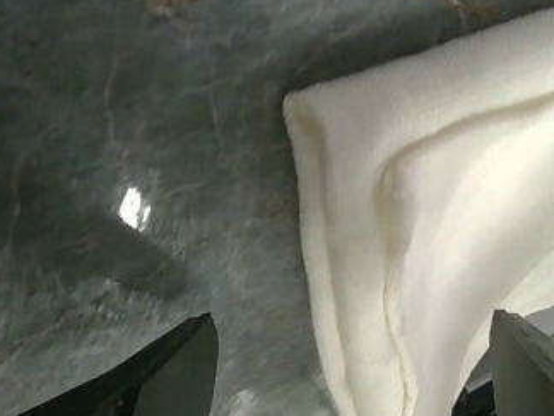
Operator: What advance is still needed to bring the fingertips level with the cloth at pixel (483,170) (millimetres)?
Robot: 34 millimetres
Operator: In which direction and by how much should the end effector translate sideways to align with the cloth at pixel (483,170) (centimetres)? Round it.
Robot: right: 3 centimetres
